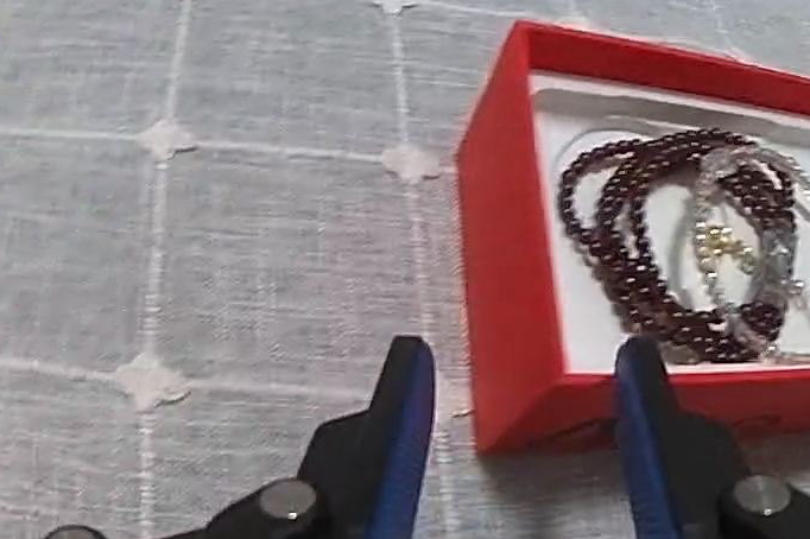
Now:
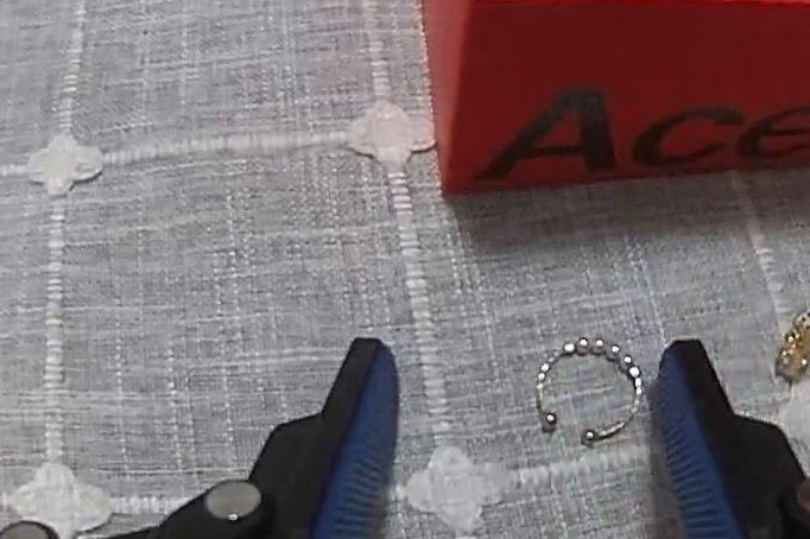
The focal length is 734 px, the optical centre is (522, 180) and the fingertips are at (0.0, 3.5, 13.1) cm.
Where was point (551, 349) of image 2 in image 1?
out of view
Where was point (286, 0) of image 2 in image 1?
[351, 260]
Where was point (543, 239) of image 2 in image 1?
[549, 494]
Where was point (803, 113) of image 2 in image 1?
[761, 418]
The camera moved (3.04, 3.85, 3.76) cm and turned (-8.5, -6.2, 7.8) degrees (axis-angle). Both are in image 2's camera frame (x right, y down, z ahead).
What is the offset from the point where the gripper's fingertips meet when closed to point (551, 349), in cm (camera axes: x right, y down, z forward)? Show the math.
Same point in image 1: out of view, so can't triangulate
Depth by eye ≈ 13.2 cm
Right of the camera = (x - centre x) × depth / focal length = (551 - 522) × 13.2 / 734 = 0.5 cm
Down from the camera = (y - centre y) × depth / focal length = (349 - 180) × 13.2 / 734 = 3.0 cm
From the fingertips = (right, down, depth) - fingertips = (0.5, 3.0, 13.2) - (0.0, 3.5, 13.1) = (0.5, -0.5, 0.1) cm
Between the fingers? yes
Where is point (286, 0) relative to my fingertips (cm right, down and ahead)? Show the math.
Same point in image 1: (351, 260)
Lens distortion: too large to triangulate
Depth by eye ≈ 15.9 cm
Right of the camera ≈ -5.4 cm
Down from the camera ≈ -4.1 cm
From the fingertips = (right, down, depth) - fingertips = (-5.4, -4.1, 15.9) - (0.0, 3.5, 13.1) = (-5.4, -7.6, 2.8) cm
Between the fingers? no
